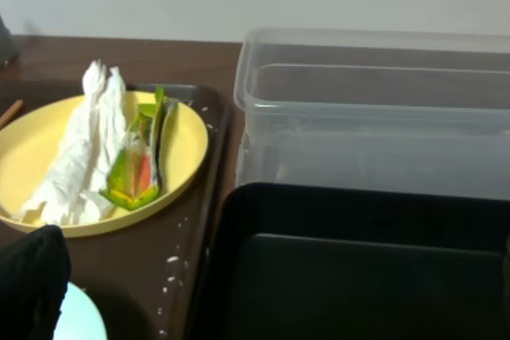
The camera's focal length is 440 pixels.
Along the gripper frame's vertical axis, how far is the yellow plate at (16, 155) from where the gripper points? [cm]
down 12.3

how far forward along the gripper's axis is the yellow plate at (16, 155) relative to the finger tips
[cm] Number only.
24.9

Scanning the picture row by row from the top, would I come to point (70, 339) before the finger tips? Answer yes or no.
no

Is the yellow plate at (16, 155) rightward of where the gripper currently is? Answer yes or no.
no

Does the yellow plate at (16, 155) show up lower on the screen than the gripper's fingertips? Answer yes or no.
no

